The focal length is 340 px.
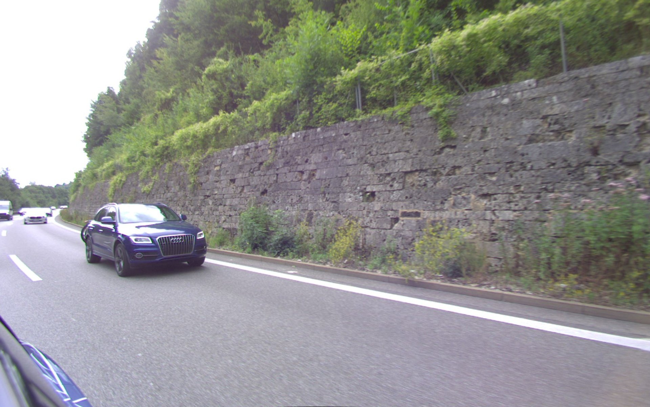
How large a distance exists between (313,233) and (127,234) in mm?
4801

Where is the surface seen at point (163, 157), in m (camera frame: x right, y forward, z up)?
(-9.23, 19.85, 2.57)

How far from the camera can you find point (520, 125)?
6555mm

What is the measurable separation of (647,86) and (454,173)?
10.6ft

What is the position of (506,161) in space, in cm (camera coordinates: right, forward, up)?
(364, 657, 76)

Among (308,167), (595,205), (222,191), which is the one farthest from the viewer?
(222,191)

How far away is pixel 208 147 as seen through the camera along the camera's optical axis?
1571cm

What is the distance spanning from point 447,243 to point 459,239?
11.5 inches

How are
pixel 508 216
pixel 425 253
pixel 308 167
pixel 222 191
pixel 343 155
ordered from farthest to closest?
pixel 222 191 > pixel 308 167 > pixel 343 155 > pixel 425 253 > pixel 508 216

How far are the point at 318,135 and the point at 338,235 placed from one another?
3208 millimetres

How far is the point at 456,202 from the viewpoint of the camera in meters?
6.97

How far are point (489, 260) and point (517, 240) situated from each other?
0.77 meters

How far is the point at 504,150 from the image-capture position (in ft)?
21.7

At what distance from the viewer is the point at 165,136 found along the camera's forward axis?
20371 millimetres

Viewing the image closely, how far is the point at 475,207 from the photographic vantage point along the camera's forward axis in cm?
671

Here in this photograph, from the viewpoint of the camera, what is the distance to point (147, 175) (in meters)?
20.5

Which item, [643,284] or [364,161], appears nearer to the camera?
[643,284]

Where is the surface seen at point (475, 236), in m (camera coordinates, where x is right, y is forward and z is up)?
(2.75, 5.99, -0.60)

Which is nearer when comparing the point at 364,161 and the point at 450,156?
the point at 450,156

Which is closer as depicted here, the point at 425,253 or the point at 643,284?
the point at 643,284

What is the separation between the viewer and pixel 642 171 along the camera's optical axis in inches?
207

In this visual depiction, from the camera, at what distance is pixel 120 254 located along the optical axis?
8.48 meters

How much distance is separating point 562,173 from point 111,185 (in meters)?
28.4
